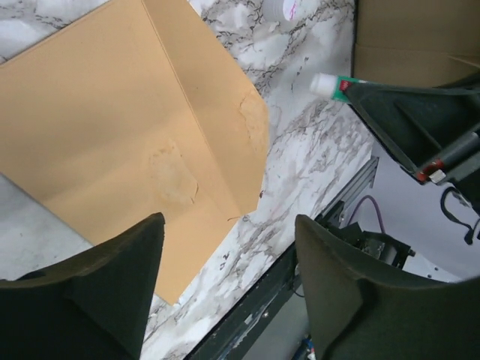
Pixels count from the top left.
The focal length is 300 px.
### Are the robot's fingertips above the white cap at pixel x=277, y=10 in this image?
no

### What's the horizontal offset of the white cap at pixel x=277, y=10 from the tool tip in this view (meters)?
right: 0.035 m

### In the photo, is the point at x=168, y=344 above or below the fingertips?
below

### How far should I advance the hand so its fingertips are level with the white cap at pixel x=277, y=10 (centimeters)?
roughly 17.4 cm

